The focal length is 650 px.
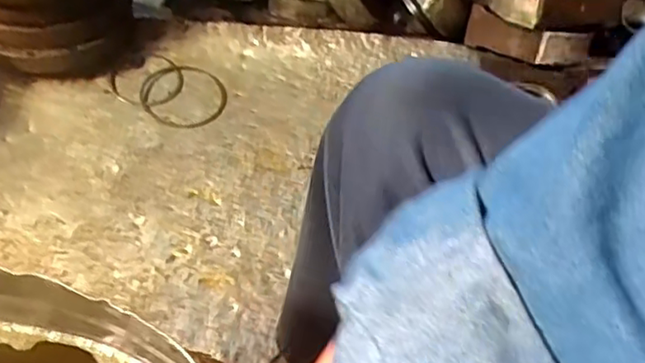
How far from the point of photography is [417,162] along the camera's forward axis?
37.8cm

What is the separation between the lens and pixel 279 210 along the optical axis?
3.243ft

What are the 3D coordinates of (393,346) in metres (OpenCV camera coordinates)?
(0.022, 0.051, 0.204)

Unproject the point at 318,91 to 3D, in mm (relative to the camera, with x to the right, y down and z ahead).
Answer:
(-7, -160, 1157)

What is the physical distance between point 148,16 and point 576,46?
78.3 centimetres

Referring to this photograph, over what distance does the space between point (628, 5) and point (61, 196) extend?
99.2 cm

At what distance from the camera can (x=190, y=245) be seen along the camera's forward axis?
932mm

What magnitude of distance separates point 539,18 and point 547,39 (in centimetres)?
3.6

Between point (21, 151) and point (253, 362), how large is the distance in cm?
49.9

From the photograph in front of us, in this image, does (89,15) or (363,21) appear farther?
(363,21)

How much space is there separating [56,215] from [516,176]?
86.5 cm

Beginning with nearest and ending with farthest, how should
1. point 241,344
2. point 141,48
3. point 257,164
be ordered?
point 241,344 → point 257,164 → point 141,48

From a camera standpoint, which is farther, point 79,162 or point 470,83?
point 79,162

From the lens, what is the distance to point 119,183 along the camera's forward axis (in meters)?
0.996

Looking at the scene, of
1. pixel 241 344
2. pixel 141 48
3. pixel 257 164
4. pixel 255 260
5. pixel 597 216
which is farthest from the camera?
pixel 141 48

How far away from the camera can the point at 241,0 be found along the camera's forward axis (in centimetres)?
127.9

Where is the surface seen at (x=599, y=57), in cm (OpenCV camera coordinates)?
(49.8, -22.3, 117.7)

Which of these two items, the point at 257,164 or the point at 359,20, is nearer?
the point at 257,164

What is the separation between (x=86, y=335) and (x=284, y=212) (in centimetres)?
51.4

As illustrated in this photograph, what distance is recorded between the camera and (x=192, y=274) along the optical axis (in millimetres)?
903

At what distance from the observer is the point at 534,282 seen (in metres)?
0.187

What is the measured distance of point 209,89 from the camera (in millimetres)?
1142

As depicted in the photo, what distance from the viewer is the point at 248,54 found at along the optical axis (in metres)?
1.184
